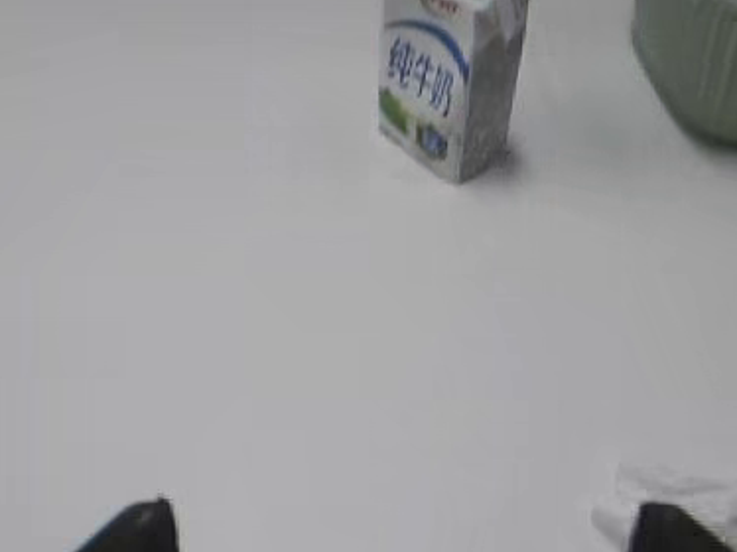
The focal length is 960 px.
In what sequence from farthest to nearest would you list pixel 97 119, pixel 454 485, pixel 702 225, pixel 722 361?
pixel 97 119
pixel 702 225
pixel 722 361
pixel 454 485

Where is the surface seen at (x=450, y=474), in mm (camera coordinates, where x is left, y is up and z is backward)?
(-34, -82, -395)

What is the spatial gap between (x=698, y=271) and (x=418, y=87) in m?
0.164

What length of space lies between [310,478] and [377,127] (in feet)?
0.720

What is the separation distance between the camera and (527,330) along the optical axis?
0.445m

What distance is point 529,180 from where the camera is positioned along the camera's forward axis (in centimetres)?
50.9

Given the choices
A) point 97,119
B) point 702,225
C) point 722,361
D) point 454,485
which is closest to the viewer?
point 454,485

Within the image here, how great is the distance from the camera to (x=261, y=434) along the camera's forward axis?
408mm

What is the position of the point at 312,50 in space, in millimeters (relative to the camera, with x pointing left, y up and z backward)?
(33, 133, -581)

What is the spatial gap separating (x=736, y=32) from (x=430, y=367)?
0.219m

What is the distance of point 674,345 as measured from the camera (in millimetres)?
439

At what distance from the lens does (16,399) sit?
1.378 ft

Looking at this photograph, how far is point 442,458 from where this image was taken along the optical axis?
400 mm

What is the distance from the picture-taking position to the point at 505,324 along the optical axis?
44.7 centimetres

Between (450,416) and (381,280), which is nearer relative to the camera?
(450,416)

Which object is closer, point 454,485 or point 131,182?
point 454,485

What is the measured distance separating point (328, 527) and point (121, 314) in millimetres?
147

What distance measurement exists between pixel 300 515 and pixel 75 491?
0.092 metres

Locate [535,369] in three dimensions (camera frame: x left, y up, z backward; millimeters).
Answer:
(-75, -42, -430)

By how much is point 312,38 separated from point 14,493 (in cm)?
32.2

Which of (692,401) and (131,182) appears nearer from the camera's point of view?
(692,401)

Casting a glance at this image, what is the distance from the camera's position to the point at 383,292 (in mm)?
459

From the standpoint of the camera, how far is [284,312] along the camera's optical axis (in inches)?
17.77
